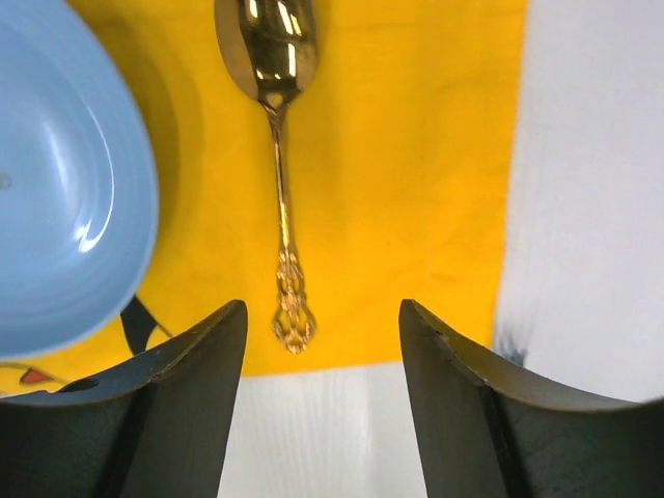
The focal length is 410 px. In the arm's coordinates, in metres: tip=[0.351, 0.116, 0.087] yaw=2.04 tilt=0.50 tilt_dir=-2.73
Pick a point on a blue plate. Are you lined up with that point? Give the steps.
Blue plate: at (79, 196)
Where the gripper would land: (319, 236)
Gap right in the image ≈ -0.121 m
Gap up in the image ≈ 0.023 m
Image right, in the arm's axes = (cos(yaw), sin(yaw)) = (cos(2.04), sin(2.04)) = (-0.452, 0.892)
Image up, in the arm's axes = (-sin(yaw), cos(yaw)) = (-0.892, -0.452)
Move = gap right · image right + gap up · image up = -0.121 · (-0.452, 0.892) + 0.023 · (-0.892, -0.452) = (0.034, -0.118) m
Goal = tip + move = (0.351, 0.116) + (0.034, -0.118) = (0.385, -0.002) m
Length of the move = √(0.034² + (-0.118)²) = 0.123 m
Lined up (within 0.02 m)? 0.123 ≥ 0.02, so no
